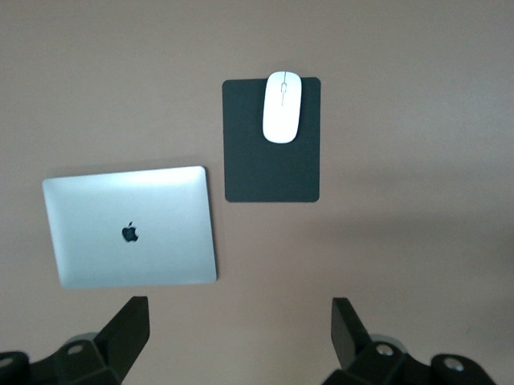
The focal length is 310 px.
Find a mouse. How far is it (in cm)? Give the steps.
Position in the image: (283, 96)
Edge pixels: (278, 143), (285, 71)
Size in the image = sqrt((285 - 278)^2 + (143 - 71)^2) = 72 px
Real size ≈ 11.4 cm
Depth = focal length * real size / size in the image = 310 * 11.4 / 72 = 49.1 cm
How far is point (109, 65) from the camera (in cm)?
53.3
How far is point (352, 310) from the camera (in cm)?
13.6
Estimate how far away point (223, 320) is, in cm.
58.4
